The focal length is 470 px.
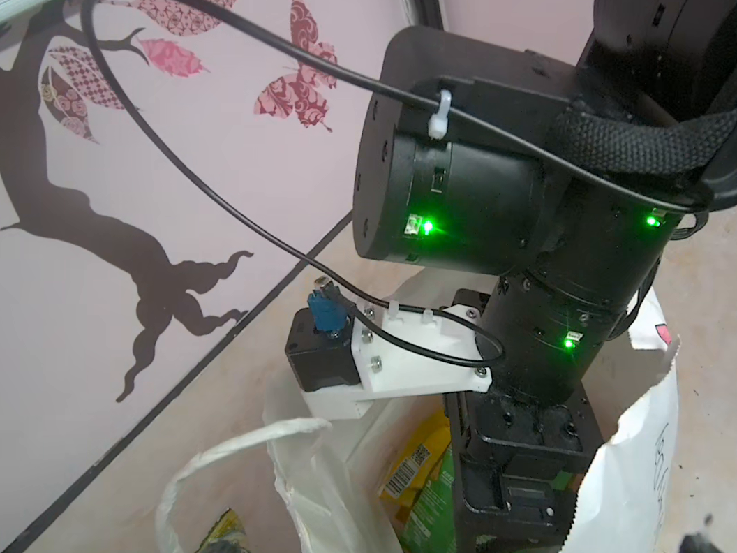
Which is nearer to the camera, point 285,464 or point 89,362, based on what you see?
point 285,464

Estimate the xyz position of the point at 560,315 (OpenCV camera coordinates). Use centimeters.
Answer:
(8.0, 1.5, 18.2)

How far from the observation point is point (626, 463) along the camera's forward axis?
0.202 m

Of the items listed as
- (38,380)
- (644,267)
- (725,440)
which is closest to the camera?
(644,267)

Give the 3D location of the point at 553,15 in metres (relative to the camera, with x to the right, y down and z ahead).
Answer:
(0.293, -0.383, 0.713)

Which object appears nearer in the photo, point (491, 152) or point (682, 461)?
point (491, 152)

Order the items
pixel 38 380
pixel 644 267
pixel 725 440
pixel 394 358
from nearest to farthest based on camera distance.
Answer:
pixel 644 267 → pixel 394 358 → pixel 725 440 → pixel 38 380

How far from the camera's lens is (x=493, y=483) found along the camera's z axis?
0.198 metres

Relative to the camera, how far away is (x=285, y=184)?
0.788m

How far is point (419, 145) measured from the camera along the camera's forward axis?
5.60 inches

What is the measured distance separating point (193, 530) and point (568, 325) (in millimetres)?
509

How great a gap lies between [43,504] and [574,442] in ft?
2.262

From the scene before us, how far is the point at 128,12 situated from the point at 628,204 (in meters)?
0.611

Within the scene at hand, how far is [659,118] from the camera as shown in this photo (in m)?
0.145

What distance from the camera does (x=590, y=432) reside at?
20.3 cm

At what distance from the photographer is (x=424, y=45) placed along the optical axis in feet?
0.460

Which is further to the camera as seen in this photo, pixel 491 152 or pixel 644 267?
pixel 644 267

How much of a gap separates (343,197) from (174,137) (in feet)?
0.959

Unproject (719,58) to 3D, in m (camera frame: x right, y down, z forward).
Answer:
(0.098, -0.057, 0.118)

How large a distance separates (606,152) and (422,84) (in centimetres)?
5.9

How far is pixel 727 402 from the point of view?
0.414 m

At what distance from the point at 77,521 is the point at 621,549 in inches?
24.13

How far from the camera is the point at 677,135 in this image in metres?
0.126
